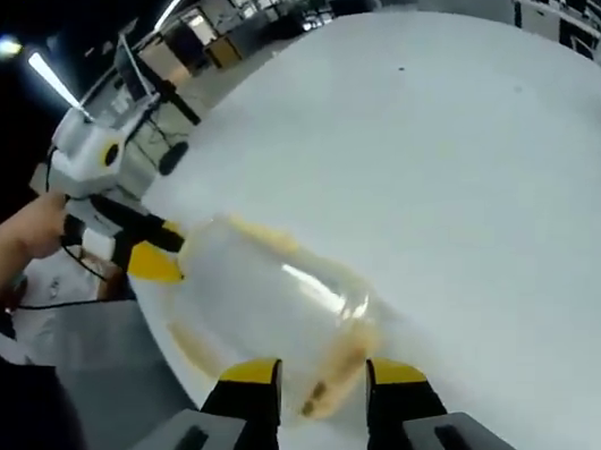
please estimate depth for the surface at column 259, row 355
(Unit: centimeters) 20.9 cm
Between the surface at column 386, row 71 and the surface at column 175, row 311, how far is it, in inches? 20.4 in
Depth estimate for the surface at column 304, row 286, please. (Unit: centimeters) 22.3 cm
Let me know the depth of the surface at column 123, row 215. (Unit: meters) 0.209 m
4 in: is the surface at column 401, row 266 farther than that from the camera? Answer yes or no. yes
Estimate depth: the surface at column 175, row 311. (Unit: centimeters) 29.0 cm
